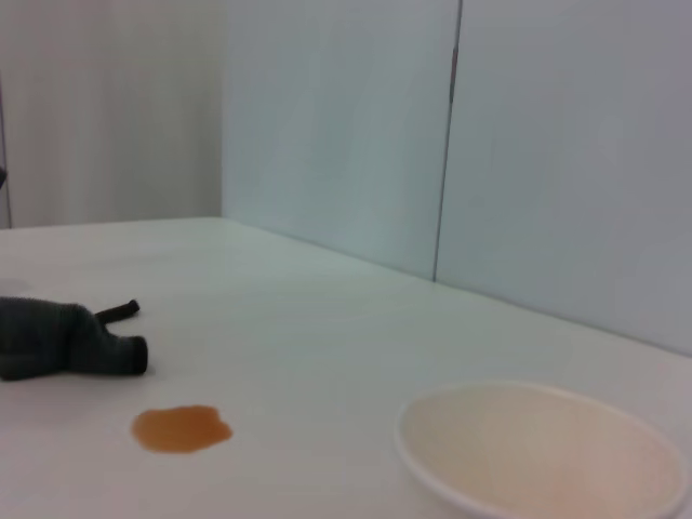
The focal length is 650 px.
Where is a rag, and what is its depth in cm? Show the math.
Position in the image: (64, 337)
Endpoints: (74, 304), (74, 373)
Size in the image = 373 - 304 = 69 px
True size ~ 4.0 cm
Depth = focal length * true size / size in the image = 650 * 4.0 / 69 = 37.7 cm
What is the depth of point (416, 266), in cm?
66.6
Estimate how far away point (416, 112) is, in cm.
63.7
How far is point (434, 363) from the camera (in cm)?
44.2
